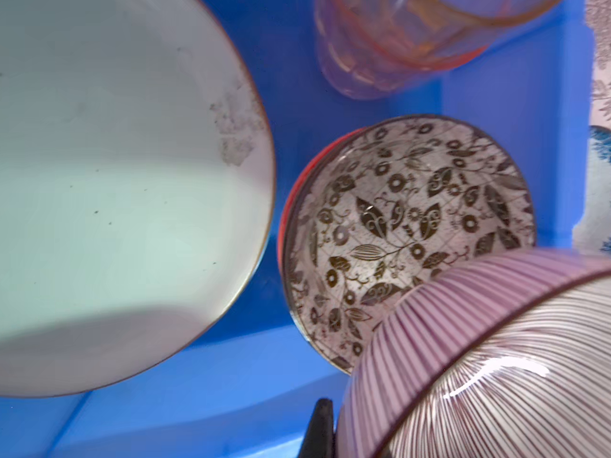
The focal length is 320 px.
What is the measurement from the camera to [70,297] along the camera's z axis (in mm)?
177

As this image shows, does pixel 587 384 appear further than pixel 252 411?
No

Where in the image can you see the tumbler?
(421, 9)

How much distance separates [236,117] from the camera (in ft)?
0.557

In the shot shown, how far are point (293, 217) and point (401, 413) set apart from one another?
8.4cm

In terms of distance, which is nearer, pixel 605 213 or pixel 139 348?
pixel 139 348

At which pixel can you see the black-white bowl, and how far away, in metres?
(406, 230), 0.186 metres

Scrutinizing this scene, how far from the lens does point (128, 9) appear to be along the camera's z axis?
0.158m

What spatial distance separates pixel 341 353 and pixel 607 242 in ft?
0.781

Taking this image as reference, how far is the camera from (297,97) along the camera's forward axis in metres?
0.207

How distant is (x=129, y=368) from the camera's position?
0.176 meters

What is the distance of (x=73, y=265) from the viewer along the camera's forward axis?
0.577 feet

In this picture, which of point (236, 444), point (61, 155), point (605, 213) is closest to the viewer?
point (236, 444)

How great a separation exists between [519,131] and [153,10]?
0.192 m

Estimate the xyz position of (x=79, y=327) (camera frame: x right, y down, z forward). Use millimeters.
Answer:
(-113, 47, 177)

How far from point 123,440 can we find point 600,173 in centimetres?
34.3

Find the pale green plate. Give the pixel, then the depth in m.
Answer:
(76, 181), 0.171 m

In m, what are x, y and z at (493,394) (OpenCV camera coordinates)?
(0.076, 0.063, 0.119)

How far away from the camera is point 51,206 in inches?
6.75

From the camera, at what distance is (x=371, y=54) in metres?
0.128
